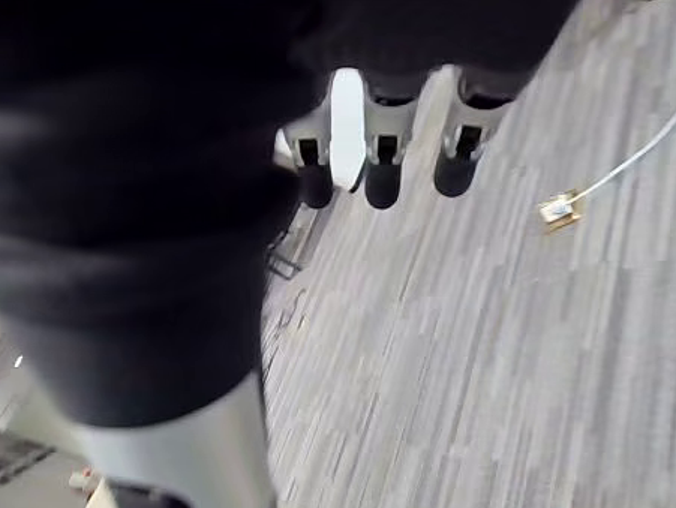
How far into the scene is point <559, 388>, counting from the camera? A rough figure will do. 862 millimetres
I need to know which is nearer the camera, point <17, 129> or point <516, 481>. point <17, 129>
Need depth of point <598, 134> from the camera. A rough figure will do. 1059 millimetres
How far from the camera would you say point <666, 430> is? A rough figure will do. 649 millimetres
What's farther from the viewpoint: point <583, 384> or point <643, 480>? point <583, 384>
